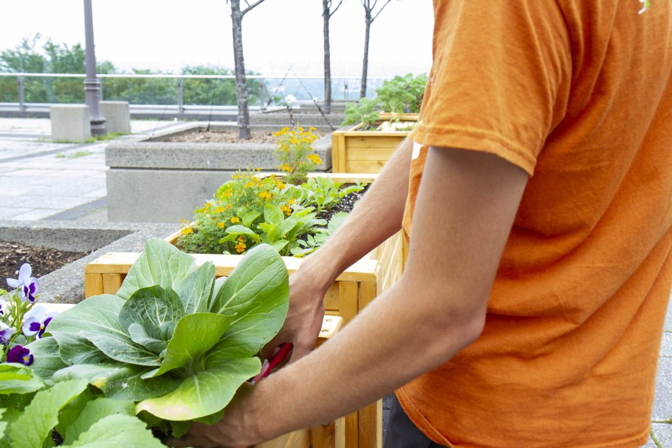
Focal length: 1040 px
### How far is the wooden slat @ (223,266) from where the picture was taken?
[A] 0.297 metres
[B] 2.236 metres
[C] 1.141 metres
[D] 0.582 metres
B

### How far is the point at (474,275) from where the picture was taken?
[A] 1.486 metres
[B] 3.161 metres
A

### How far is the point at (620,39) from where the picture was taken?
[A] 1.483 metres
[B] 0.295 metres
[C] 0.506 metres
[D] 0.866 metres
A

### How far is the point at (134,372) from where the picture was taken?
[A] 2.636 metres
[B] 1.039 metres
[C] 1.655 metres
C

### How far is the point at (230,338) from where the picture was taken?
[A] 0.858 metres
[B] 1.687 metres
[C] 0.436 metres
B

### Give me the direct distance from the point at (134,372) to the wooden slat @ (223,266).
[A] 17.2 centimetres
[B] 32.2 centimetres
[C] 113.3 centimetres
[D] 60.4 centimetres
D

